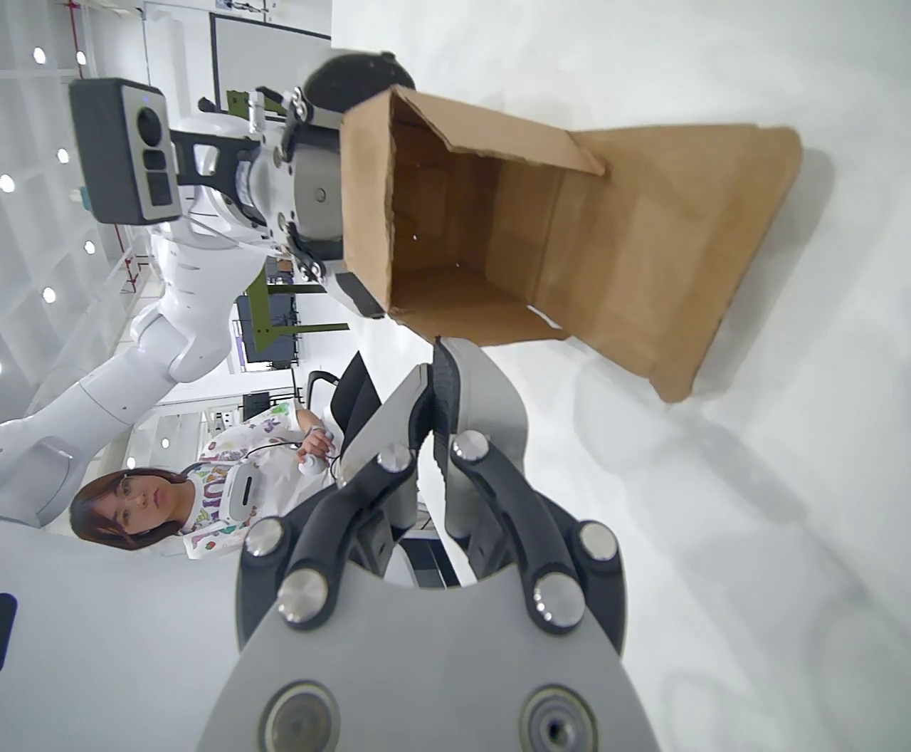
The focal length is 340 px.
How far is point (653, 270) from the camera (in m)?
0.118
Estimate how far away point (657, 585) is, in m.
0.135
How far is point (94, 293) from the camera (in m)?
5.258
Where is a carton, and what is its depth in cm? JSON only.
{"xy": [497, 233], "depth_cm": 18.5}
